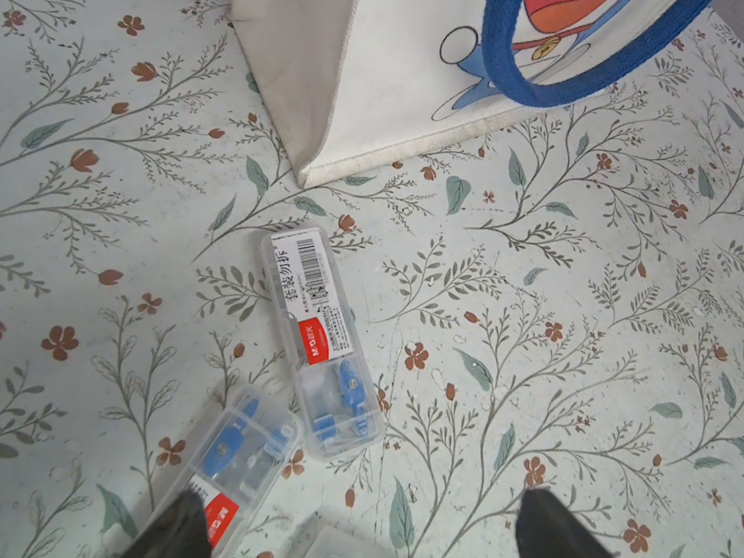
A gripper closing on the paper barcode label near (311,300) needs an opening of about 3.0 centimetres.
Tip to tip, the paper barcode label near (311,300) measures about 7.4 centimetres.
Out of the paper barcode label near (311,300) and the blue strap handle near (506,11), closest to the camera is the blue strap handle.
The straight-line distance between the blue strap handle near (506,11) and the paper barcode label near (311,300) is 16.7 centimetres.
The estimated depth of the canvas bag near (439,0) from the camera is 20.5 centimetres.
